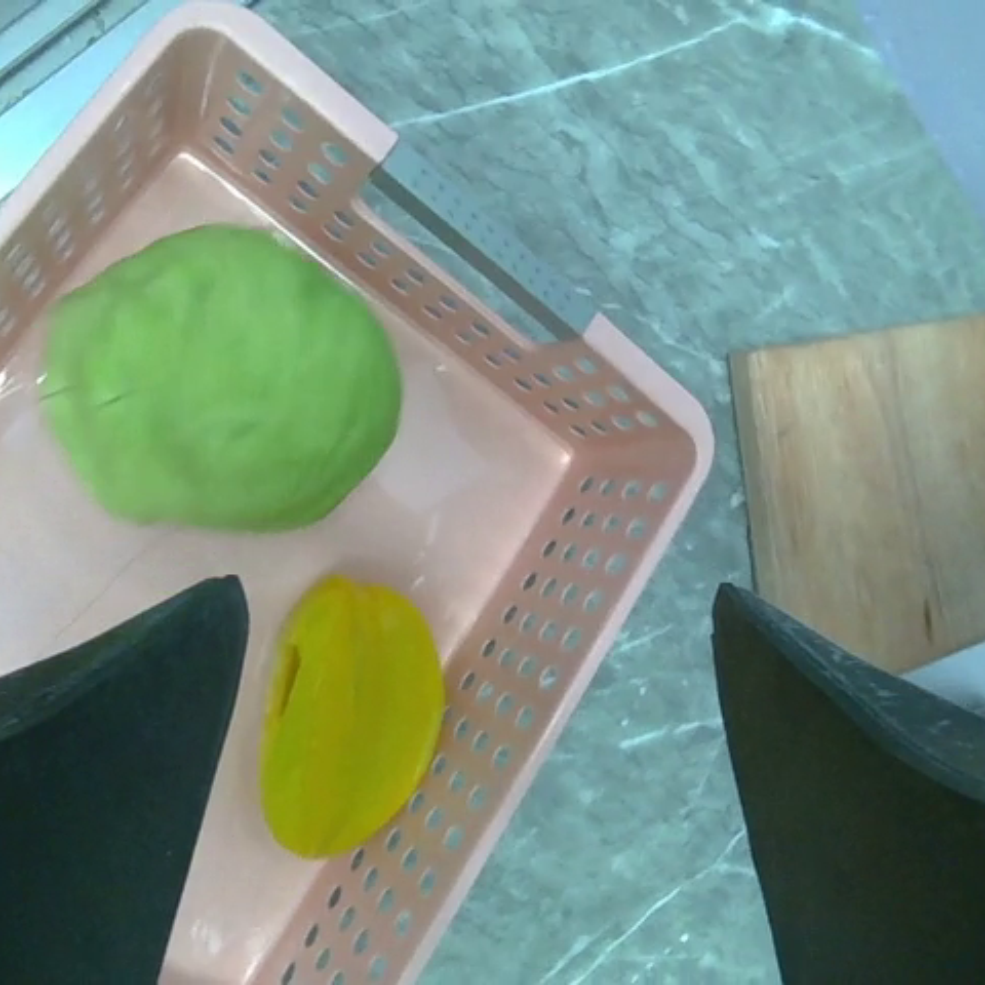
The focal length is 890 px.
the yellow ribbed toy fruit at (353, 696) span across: 6 cm.
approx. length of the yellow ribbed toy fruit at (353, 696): 9 cm.
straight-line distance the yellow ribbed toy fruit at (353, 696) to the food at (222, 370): 11 cm.
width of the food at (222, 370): 11 cm.
